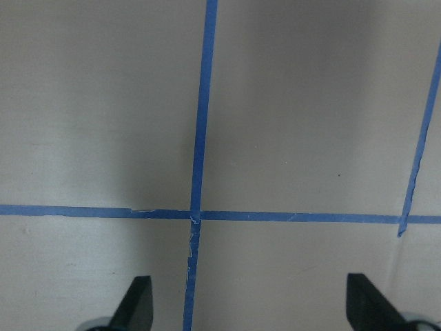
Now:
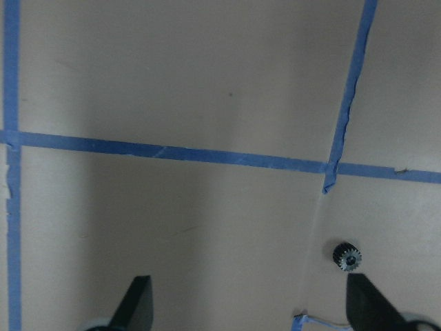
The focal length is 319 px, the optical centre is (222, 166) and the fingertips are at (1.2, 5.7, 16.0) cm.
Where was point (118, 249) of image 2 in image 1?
[261, 286]
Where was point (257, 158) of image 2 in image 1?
[355, 217]
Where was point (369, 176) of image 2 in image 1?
[428, 223]
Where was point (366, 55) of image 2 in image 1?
[426, 143]
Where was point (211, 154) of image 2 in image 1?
[324, 216]
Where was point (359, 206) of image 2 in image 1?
[422, 244]
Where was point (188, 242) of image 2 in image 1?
[307, 278]
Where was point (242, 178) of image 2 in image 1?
[344, 231]
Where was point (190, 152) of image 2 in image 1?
[311, 216]
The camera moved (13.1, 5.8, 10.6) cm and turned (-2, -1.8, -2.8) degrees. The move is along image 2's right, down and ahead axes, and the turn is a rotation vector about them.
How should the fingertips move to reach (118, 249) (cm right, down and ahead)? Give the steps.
Same point in image 1: (261, 286)
Lens distortion: small
With the camera's turn undone = (261, 286) rotated by (2, 1.8, 2.8) degrees = (265, 276)
Shift in x = 265 - 118 = 147 px
Pixels from centre = 265 - 222 = 43 px
Depth = (focal length × move right - pixels from centre × move ahead) / shift = (319 × 13.1 - 43 × 10.6) / 147 = (4178.9 - 455.8) / 147 = 3723.1 / 147 = 25.3 cm
Right of the camera = (x - centre x) × depth / focal length = (118 - 222) × 25.3 / 319 = -8.2 cm
Down from the camera = (y - centre y) × depth / focal length = (249 - 166) × 25.3 / 319 = 6.6 cm
From the fingertips = (right, down, depth) - fingertips = (-8.2, 6.6, 25.3) - (1.2, 5.7, 16.0) = (-9.4, 0.9, 9.3) cm
Is that point where the fingertips would close? no
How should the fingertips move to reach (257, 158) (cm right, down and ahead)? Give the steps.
Same point in image 1: (355, 217)
Lens distortion: small
With the camera's turn undone = (355, 217) rotated by (2, 1.8, 2.8) degrees = (364, 213)
Shift in x = 364 - 257 = 107 px
Pixels from centre = 364 - 222 = 142 px
Depth = (focal length × move right - pixels from centre × move ahead) / shift = (319 × 13.1 - 142 × 10.6) / 107 = (4178.9 - 1505.2) / 107 = 2673.7 / 107 = 25.0 cm
Right of the camera = (x - centre x) × depth / focal length = (257 - 222) × 25.0 / 319 = 2.7 cm
Down from the camera = (y - centre y) × depth / focal length = (158 - 166) × 25.0 / 319 = -0.6 cm
From the fingertips = (right, down, depth) - fingertips = (2.7, -0.6, 25.0) - (1.2, 5.7, 16.0) = (1.5, -6.3, 9.0) cm
Is that point where the fingertips would close? no
